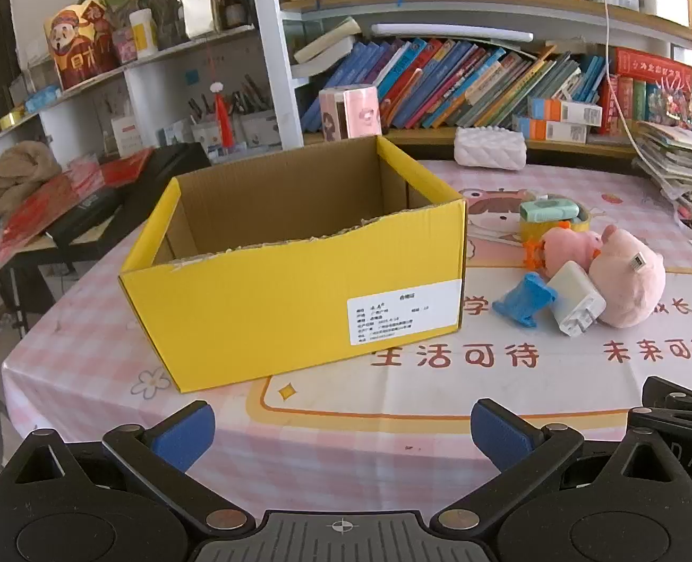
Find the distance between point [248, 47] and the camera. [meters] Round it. 0.89 m.
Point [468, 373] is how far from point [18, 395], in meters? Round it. 0.52 m.
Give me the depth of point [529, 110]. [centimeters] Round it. 64 cm.
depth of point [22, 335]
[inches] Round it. 41 in.
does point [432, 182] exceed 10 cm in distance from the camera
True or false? True.
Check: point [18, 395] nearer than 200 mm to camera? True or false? False.
